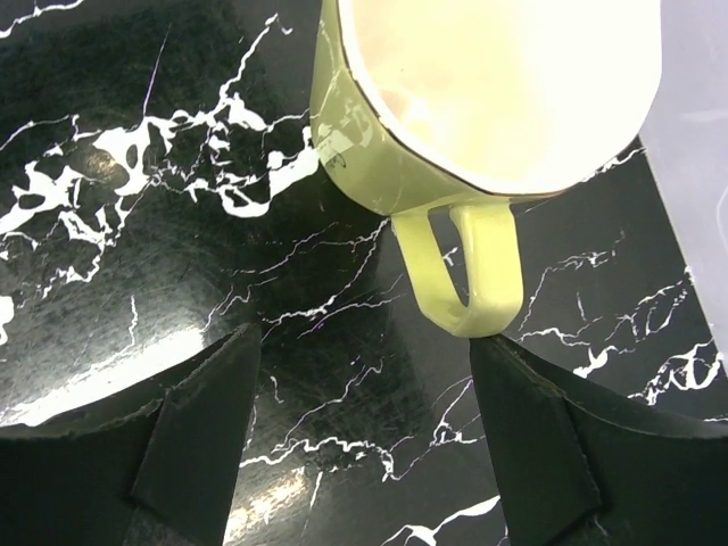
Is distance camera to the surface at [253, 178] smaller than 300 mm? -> Yes
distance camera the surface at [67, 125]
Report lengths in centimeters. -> 18.1 cm
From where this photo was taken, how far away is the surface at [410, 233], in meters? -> 0.178 m
